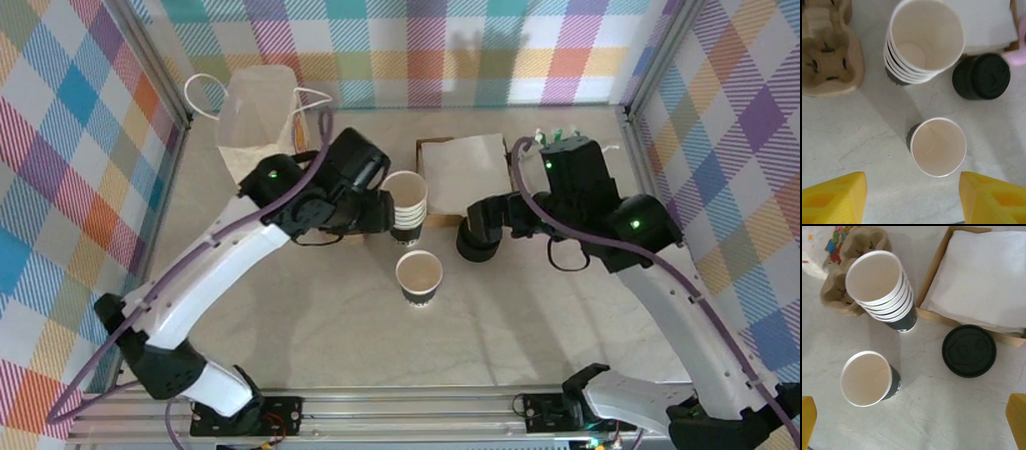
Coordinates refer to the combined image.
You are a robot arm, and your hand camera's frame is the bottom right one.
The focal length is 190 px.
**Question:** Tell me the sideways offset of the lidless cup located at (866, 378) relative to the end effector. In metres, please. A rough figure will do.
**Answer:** left 0.08 metres

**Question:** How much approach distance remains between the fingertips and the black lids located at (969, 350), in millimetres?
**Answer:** 198 millimetres

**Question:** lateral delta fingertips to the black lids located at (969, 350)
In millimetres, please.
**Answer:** right 98 millimetres

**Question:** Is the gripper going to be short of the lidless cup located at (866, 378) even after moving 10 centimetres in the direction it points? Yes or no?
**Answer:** yes

